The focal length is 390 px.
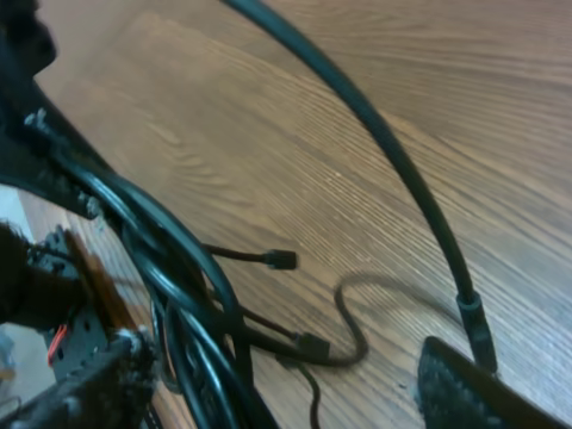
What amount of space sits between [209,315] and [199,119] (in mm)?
489

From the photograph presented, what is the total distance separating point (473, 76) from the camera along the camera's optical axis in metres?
0.372

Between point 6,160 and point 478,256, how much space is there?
0.296 meters

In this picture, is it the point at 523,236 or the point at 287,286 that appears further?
the point at 287,286

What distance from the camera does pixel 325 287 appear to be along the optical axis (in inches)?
13.38

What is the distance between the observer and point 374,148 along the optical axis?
0.386 metres

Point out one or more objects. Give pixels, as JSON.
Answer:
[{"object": "cables", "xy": [182, 303]}]

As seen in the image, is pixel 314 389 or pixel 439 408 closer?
pixel 439 408

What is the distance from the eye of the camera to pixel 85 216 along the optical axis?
0.126 meters

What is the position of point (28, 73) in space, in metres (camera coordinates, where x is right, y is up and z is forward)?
(-0.079, 0.043, 0.118)

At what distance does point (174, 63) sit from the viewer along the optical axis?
66.3cm

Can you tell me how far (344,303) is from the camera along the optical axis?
12.81 inches

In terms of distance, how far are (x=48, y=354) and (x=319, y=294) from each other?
312 mm

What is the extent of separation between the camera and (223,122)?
0.520 meters

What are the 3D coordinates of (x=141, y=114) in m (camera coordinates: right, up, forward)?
(-0.235, 0.162, 0.630)

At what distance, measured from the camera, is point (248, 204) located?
0.428 meters

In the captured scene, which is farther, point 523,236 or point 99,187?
point 523,236

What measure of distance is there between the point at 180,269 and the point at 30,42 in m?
0.127
